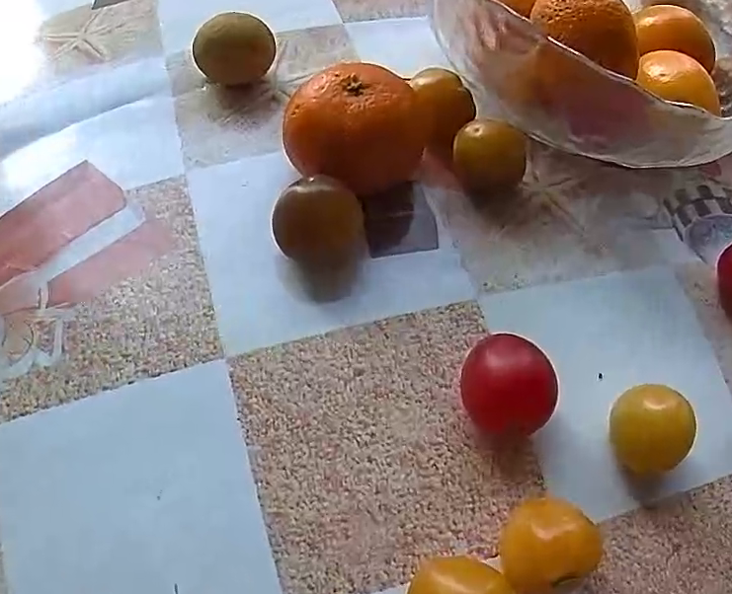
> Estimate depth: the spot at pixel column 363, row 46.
21.2cm.
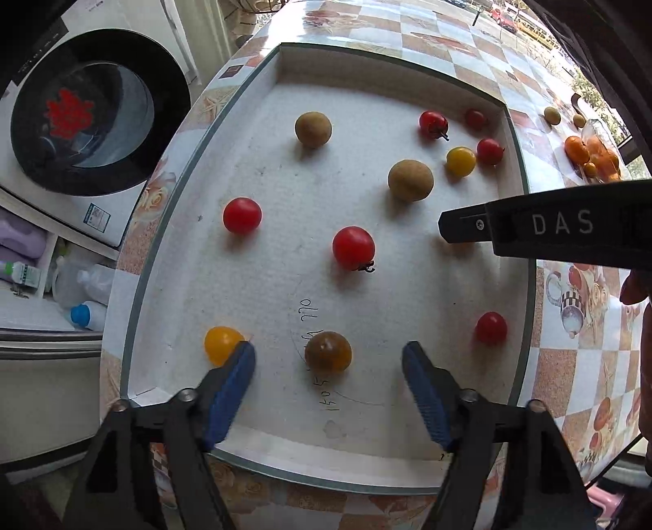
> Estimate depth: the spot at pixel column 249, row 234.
14.2cm.
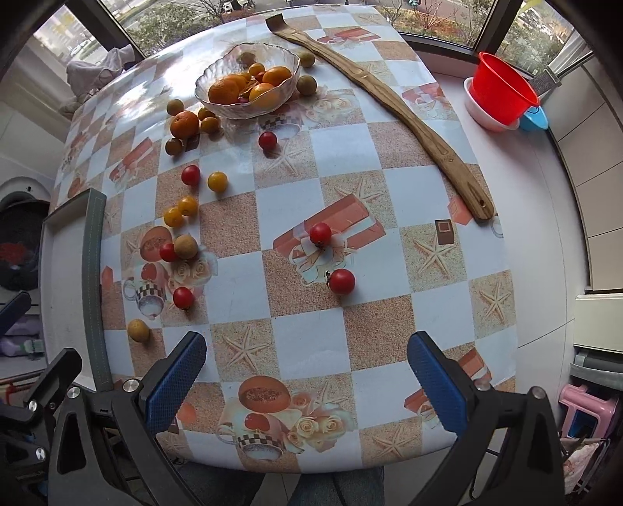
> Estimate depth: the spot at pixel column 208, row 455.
19.9cm.
